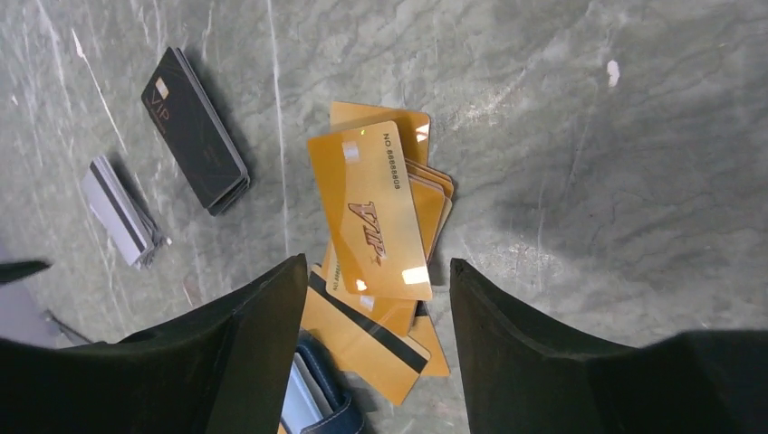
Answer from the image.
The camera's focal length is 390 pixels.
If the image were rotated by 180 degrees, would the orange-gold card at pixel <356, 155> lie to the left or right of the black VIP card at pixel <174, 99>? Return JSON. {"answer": "left"}
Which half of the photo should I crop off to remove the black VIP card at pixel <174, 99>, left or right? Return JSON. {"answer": "left"}
